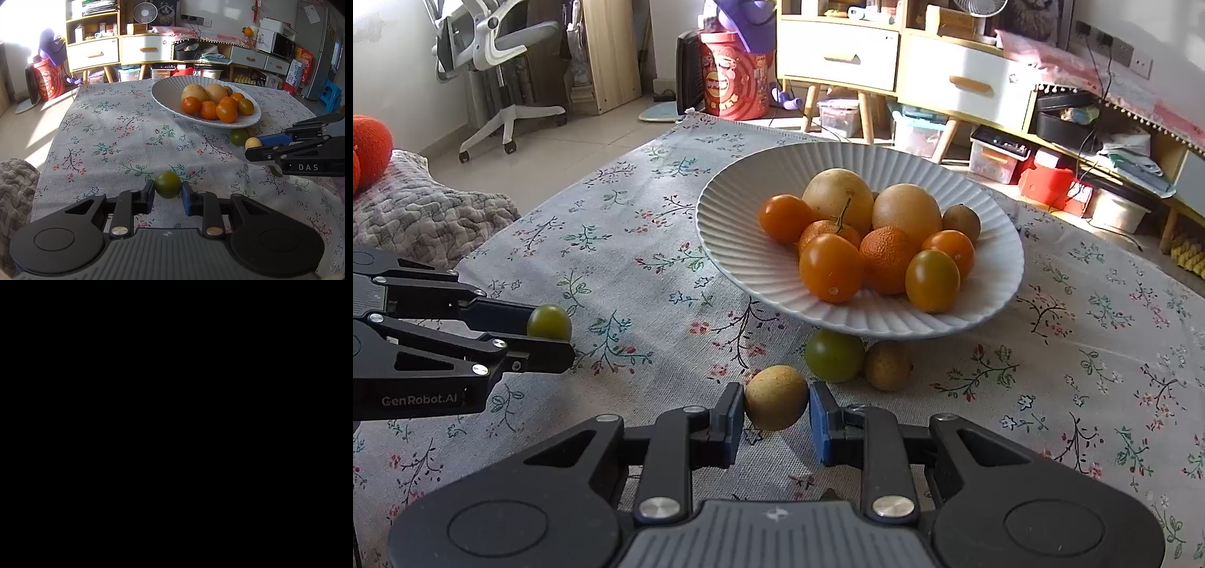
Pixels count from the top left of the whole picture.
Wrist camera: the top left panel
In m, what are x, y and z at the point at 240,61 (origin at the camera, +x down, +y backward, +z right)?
(-0.618, -0.949, 0.521)

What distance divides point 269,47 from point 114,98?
1.328 metres

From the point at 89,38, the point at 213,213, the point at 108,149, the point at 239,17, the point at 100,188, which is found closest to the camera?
the point at 213,213

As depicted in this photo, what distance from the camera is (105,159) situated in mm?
153

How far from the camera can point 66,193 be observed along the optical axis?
11.9cm

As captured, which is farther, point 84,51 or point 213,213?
point 84,51

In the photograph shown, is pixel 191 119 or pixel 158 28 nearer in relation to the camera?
pixel 191 119

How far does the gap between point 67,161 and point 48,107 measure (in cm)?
86.5

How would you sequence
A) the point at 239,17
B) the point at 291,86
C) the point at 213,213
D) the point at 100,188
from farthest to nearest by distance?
the point at 291,86, the point at 239,17, the point at 100,188, the point at 213,213

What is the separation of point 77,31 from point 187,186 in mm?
950

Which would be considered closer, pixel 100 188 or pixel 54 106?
pixel 100 188

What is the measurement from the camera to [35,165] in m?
0.436

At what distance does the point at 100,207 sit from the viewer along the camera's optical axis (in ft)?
0.256

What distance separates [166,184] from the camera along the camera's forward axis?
117 millimetres

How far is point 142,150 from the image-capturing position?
0.168 metres

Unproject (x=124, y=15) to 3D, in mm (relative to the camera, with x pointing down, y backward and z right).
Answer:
(-756, -657, -244)

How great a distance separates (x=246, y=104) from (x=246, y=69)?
47.81 inches

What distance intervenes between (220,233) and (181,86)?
250 millimetres

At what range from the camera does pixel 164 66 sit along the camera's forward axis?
0.896 meters

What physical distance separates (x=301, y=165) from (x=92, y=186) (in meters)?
0.169

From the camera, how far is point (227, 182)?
146 millimetres

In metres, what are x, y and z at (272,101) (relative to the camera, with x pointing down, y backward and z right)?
(-0.111, -0.318, 0.253)

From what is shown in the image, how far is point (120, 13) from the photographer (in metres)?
0.612
